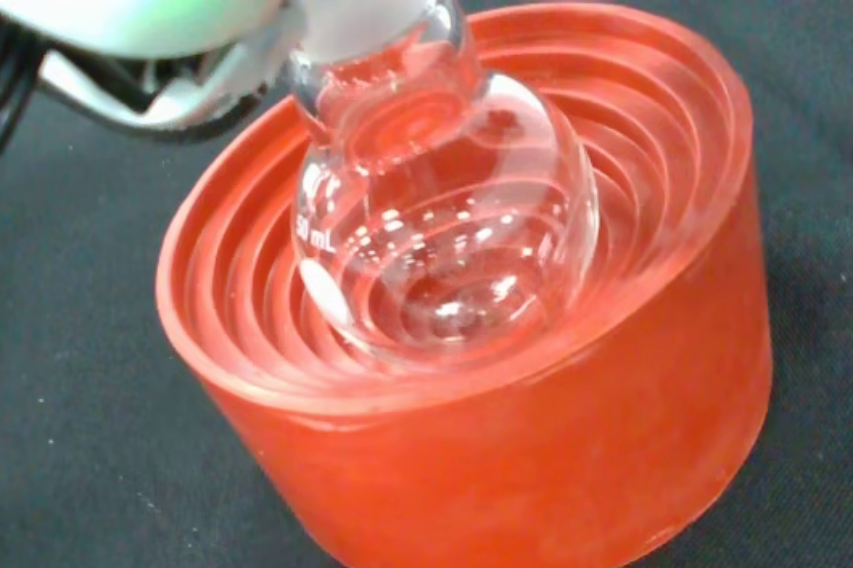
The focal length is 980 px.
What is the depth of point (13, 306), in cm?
27.1
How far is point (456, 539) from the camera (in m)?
0.146
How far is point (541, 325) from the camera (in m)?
0.145
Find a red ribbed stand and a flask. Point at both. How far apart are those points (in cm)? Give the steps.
Red ribbed stand: pixel (525, 473), depth ≈ 13.4 cm
Flask: pixel (446, 208), depth ≈ 14.5 cm
Gap in the image plane ≈ 4.0 cm
Depth gap = 14.5 - 13.4 = 1.1 cm
Distance = sqrt(gap in the image plane^2 + depth gap^2) = sqrt(4.0^2 + 1.1^2) = 4.1 cm
